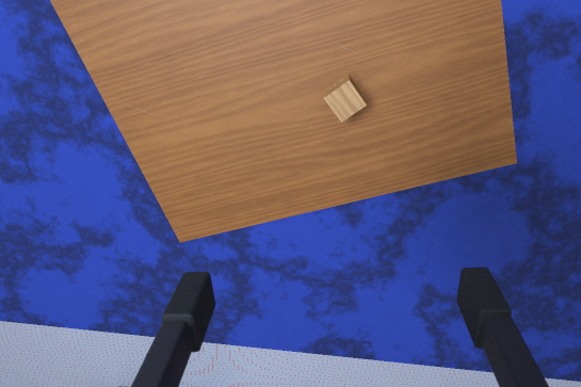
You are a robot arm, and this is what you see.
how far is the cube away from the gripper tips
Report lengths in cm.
22.4 cm.

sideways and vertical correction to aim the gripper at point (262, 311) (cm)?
7.6 cm left, 25.8 cm down.

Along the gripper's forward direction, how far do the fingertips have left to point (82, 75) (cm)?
25.5 cm.

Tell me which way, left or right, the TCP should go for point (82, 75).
Left.

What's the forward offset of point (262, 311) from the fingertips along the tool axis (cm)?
25.4 cm.

